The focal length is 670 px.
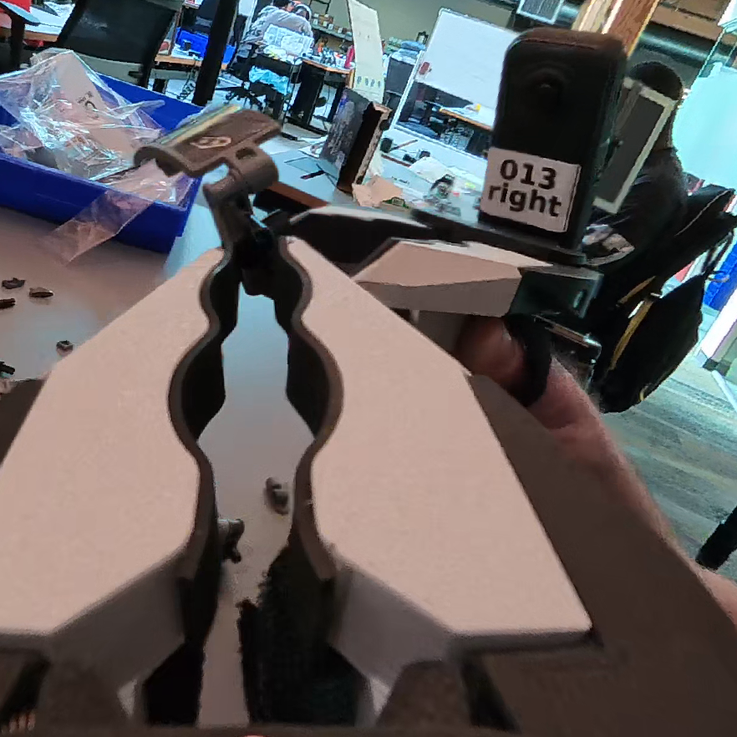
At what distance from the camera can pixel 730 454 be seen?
10.642ft

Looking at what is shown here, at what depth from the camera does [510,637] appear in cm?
6.8

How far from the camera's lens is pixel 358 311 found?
0.11 metres

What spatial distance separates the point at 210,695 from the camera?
25.9 cm

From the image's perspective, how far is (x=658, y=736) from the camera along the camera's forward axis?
6.3 cm

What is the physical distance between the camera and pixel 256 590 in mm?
314
